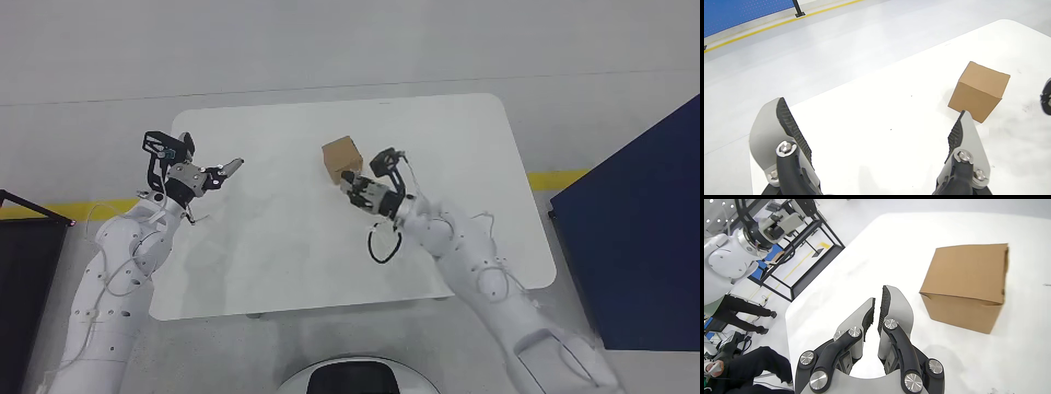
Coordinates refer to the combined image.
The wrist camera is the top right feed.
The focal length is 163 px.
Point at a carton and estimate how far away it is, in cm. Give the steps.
Pixel: (979, 96)
Opposite edges: (957, 83), (1000, 101)
Span in pixels = √((1000 − 957)² + (101 − 83)²) = 47 px
Actual span ≈ 8.3 cm
Depth = focal length × actual span / span in pixels = 163 × 8.3 / 47 = 28.8 cm
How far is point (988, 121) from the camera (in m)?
0.35
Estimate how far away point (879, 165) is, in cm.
30.5
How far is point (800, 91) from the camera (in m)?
1.35
